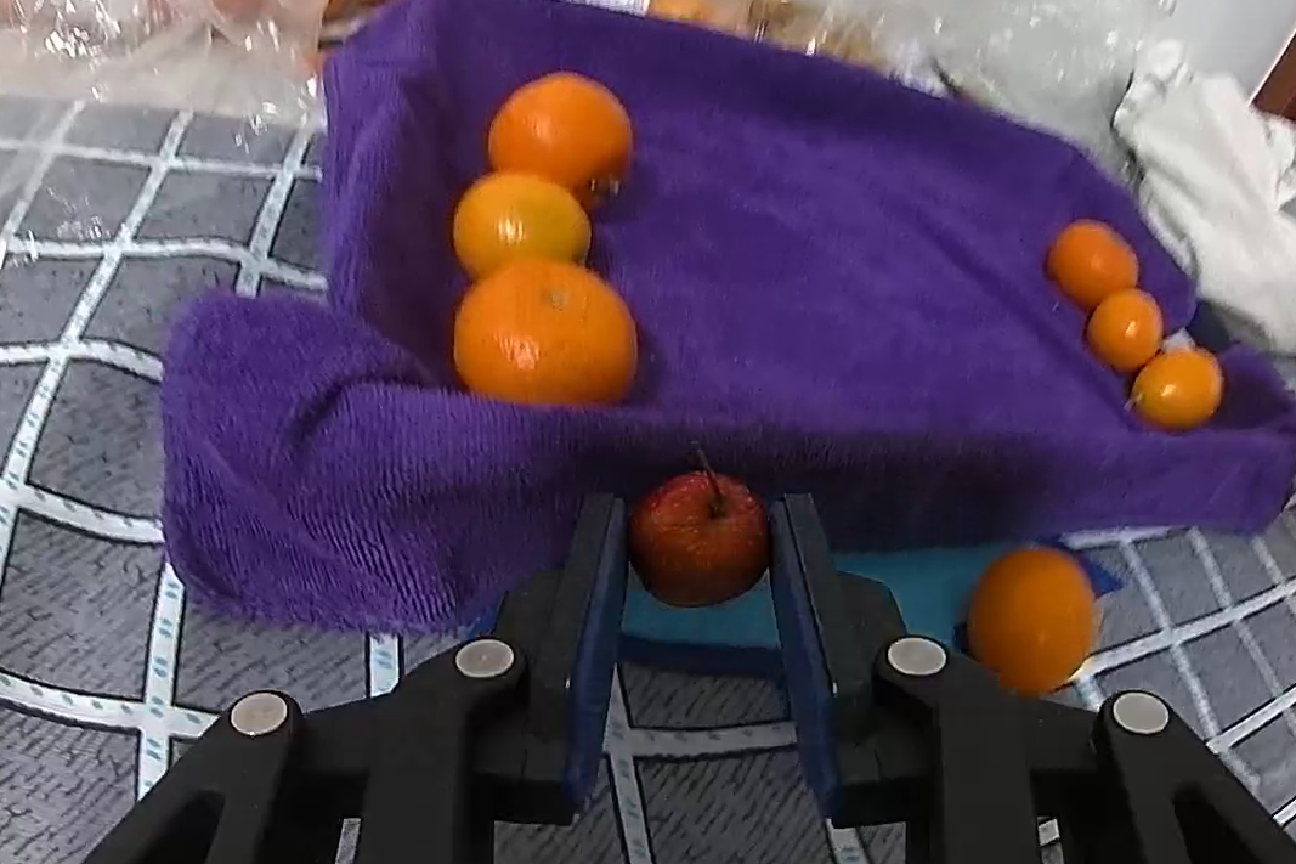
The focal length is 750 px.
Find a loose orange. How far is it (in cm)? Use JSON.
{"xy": [1030, 617], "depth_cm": 14.7}
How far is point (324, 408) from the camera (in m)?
0.11
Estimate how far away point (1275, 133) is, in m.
0.36
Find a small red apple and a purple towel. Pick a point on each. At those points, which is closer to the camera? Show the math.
Small red apple: at (700, 540), depth ≈ 11.0 cm
Purple towel: at (804, 236), depth ≈ 26.1 cm
Depths: 11.0 < 26.1
Answer: small red apple
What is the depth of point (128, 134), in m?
0.18
